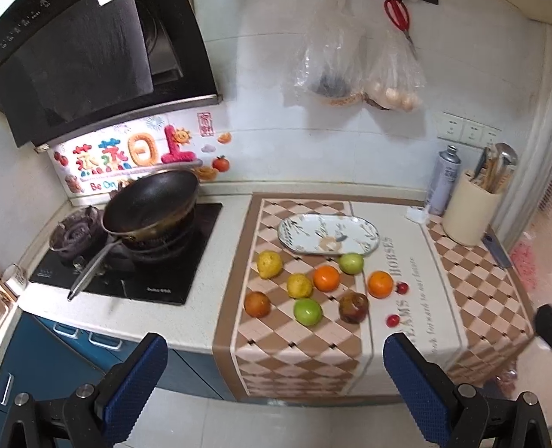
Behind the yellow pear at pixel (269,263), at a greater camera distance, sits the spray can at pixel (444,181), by twelve centimetres.
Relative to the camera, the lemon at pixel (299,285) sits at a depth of fifty-five centimetres.
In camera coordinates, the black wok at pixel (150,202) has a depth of seventy-seven centimetres.
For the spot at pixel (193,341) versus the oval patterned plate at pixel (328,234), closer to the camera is the spot at pixel (193,341).
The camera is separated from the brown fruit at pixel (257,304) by fifty-two centimetres.
